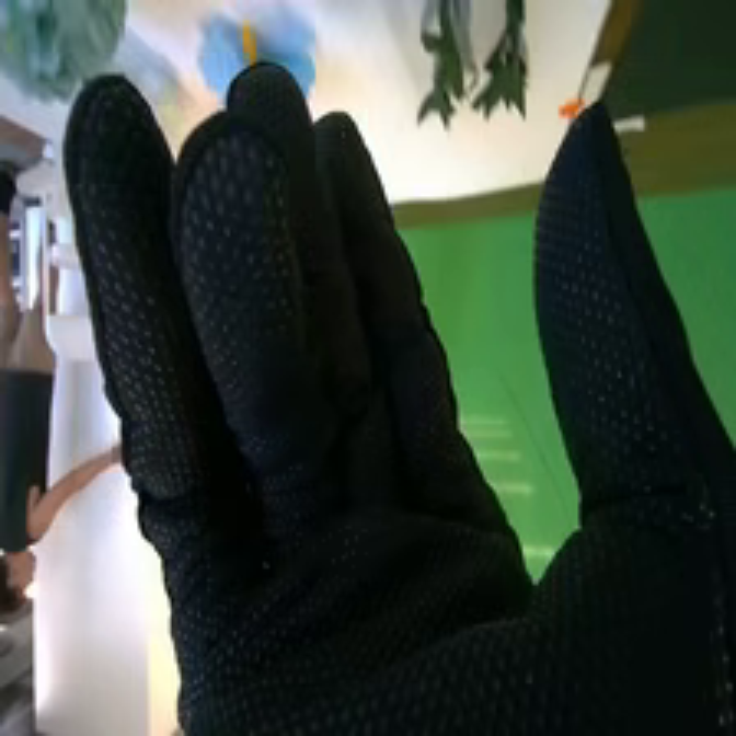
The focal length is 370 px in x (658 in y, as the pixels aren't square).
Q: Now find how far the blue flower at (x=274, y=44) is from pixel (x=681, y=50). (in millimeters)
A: ~194 mm
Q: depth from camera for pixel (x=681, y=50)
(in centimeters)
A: ~17.8 cm
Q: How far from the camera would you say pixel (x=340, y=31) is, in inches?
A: ~6.4 in
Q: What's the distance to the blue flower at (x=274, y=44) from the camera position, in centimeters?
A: ~16.6 cm
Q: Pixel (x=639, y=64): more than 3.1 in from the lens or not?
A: Yes
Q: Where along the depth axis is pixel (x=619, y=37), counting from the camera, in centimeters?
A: ~17.2 cm
